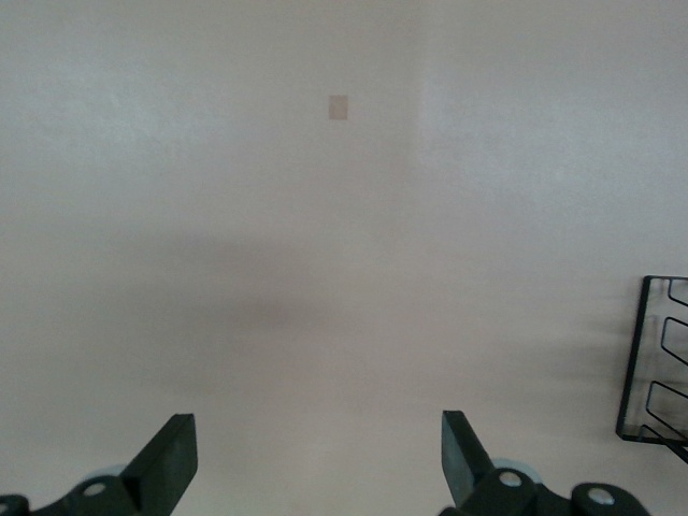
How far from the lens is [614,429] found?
0.561m

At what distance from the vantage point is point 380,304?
558 mm

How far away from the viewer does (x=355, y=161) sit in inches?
20.80

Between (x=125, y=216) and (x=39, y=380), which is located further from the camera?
(x=39, y=380)

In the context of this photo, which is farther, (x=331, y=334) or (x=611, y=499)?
(x=331, y=334)

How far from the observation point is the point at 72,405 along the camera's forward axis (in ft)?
2.044

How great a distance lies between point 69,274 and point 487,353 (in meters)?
0.593

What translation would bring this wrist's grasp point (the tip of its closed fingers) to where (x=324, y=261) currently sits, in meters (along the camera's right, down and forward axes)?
(-0.021, -0.063, 0.390)

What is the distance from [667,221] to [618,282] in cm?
9.1

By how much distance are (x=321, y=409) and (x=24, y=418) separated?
1.516ft

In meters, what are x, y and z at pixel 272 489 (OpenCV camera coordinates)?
(-0.112, 0.340, 0.619)

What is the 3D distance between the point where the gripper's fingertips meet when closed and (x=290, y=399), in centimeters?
45.3

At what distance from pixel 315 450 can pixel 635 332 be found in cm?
46.3

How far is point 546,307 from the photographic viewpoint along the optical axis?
541 millimetres

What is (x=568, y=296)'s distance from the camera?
536mm

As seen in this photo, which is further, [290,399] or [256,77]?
[290,399]

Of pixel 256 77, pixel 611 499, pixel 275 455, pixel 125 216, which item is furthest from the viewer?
pixel 275 455

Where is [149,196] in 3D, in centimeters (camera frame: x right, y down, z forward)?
(-26.6, -8.9, 55.8)

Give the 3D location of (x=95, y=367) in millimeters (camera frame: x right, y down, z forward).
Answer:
(-372, 154, 609)

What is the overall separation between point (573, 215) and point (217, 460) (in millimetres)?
603

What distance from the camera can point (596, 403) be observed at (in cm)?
55.8

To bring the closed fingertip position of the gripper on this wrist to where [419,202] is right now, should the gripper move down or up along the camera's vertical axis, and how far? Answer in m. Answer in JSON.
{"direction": "up", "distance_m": 0.139}

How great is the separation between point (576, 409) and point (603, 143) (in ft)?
1.144

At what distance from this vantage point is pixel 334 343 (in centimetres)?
57.3

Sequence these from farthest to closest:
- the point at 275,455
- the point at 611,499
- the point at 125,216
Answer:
1. the point at 275,455
2. the point at 125,216
3. the point at 611,499

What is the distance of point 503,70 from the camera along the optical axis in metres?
0.496

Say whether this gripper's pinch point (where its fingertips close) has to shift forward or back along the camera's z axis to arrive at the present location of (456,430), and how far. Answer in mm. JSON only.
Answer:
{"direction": "back", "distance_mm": 33}
